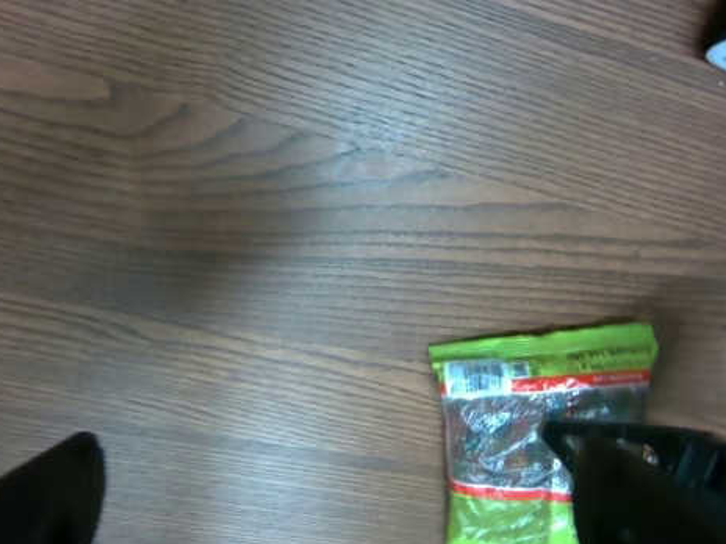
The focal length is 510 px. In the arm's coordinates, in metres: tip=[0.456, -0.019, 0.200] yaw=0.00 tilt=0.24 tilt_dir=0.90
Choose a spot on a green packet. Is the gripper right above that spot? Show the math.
Green packet: at (518, 380)
Spot straight below the gripper: (276, 245)
Offset right in the picture ≈ 0.152 m
Offset up in the picture ≈ -0.089 m
Picture right, in the arm's axes = (cos(yaw), sin(yaw)) = (cos(0.00), sin(0.00)) = (1.000, 0.000)
Picture up, in the arm's axes = (-sin(yaw), cos(yaw)) = (0.000, 1.000)
Move = offset right · picture right + offset up · picture up = 0.152 · (1.000, 0.000) + (-0.089) · (0.000, 1.000) = (0.152, -0.089) m
Target = tip + move = (0.456, -0.019) + (0.152, -0.089) = (0.608, -0.108) m
Distance to move = √(0.152² + (-0.089)²) = 0.176 m
Lined up (within 0.02 m)? 0.176 ≥ 0.02, so no
